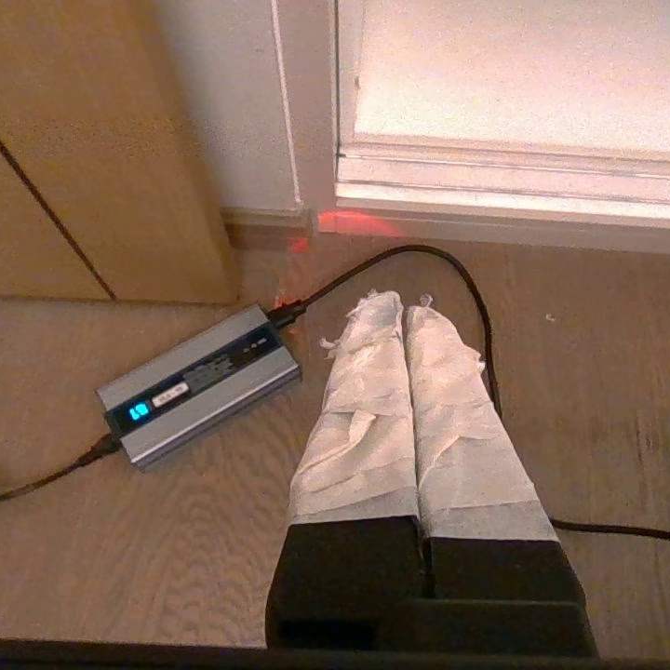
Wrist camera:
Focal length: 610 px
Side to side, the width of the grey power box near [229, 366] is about 0.105 m.
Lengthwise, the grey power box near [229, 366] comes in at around 0.216 m.
